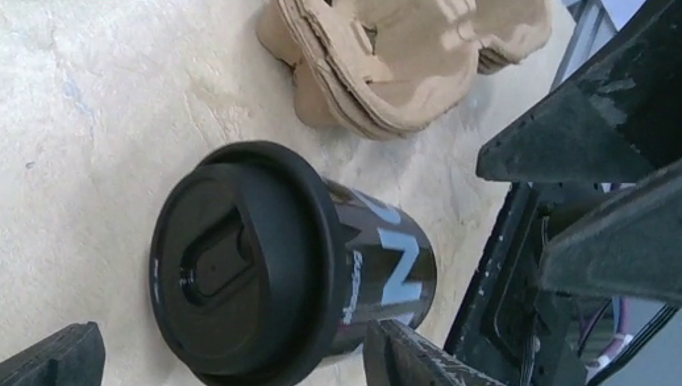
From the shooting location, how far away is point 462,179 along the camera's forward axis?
38.6 cm

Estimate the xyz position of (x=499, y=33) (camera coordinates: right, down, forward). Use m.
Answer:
(0.095, -0.096, 0.369)

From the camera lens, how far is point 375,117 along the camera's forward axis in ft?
0.820

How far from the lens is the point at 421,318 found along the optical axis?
0.231 metres

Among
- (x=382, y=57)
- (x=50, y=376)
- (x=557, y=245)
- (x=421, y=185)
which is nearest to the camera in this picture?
(x=50, y=376)

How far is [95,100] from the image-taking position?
223 mm

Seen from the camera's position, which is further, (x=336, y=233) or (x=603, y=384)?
(x=603, y=384)

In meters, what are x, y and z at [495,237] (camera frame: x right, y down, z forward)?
(0.102, 0.031, 0.393)

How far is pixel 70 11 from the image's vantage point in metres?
0.226

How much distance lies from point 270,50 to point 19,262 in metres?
0.163

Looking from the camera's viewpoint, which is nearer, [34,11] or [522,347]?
[34,11]

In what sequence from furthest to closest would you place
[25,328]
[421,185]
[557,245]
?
[421,185] > [25,328] > [557,245]

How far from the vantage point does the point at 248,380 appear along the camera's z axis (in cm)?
18.0

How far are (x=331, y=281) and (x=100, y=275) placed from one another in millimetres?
97

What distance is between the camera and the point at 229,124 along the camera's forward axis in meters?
0.267

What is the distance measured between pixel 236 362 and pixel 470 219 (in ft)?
0.795

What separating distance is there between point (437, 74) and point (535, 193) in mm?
163

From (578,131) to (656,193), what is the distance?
0.280 ft

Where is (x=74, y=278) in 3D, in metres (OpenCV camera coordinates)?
(-0.100, 0.032, 0.199)

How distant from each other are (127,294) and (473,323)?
8.68 inches

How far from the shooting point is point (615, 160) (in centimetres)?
23.2

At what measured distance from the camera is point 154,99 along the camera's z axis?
0.242 m

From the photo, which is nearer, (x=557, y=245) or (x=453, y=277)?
(x=557, y=245)
